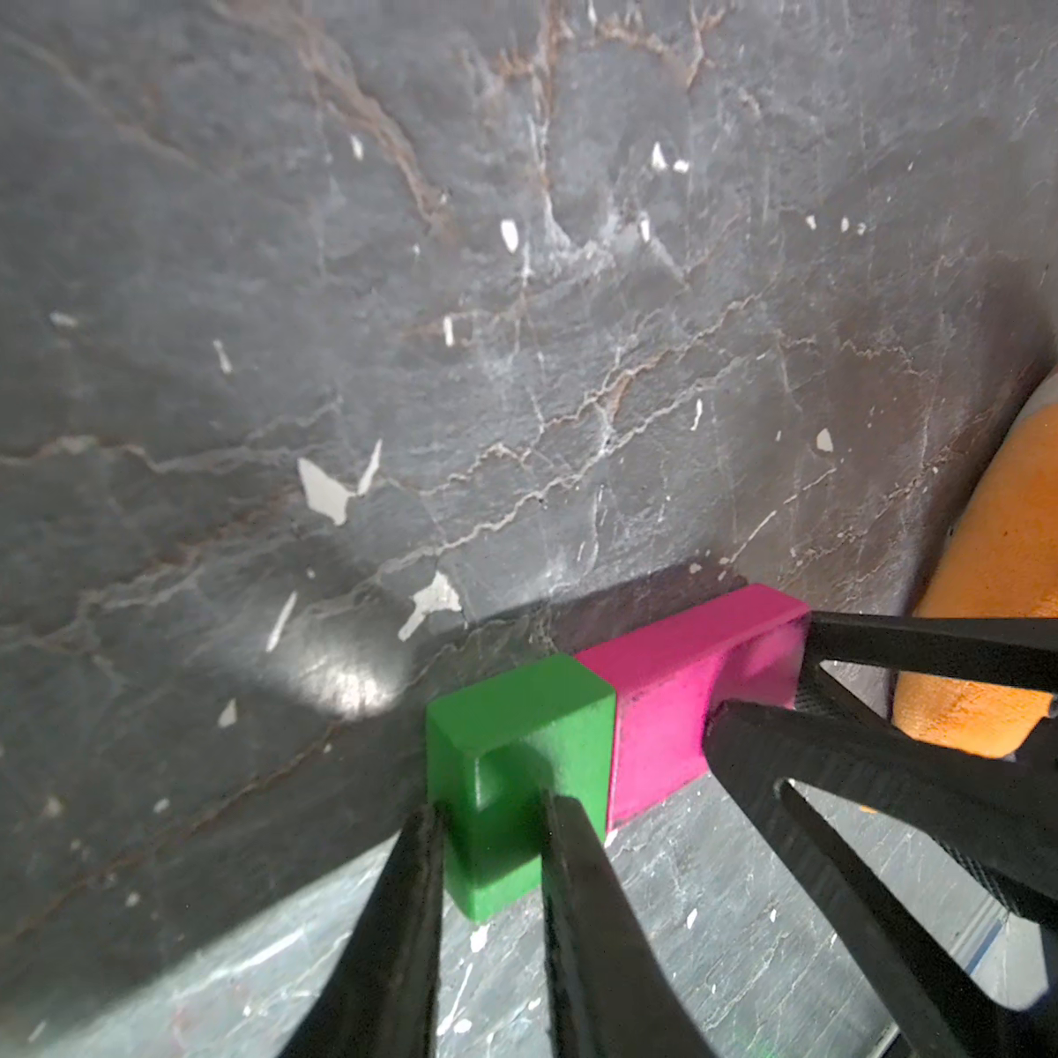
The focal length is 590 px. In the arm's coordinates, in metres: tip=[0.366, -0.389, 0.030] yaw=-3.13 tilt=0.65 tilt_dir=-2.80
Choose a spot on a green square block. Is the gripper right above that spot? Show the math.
Green square block: at (520, 733)
Going straight down, the gripper lands at: (493, 842)
Error right in the image ≈ 0.000 m
Error up in the image ≈ 0.022 m
Image right, in the arm's axes = (cos(yaw), sin(yaw)) = (cos(-3.13), sin(-3.13)) = (-1.000, -0.012)
Image up, in the arm's axes = (-sin(yaw), cos(yaw)) = (0.012, -1.000)
Move = error right * image right + error up * image up = 0.000 * (-1.000, -0.012) + 0.022 * (0.012, -1.000) = (0.000, -0.022) m
New position = tip + move = (0.366, -0.389) + (0.000, -0.022) = (0.366, -0.411) m
Length of the move = sqrt(0.000^2 + (-0.022)^2) = 0.022 m
Lined up (within 0.02 m)? 0.022 >= 0.02, so no
